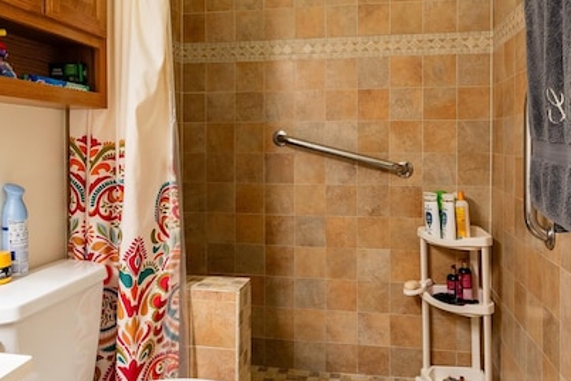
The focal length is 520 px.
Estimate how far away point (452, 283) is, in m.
2.328
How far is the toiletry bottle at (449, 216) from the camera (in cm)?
222.0
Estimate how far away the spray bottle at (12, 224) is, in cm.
140.9
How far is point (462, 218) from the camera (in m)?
2.225
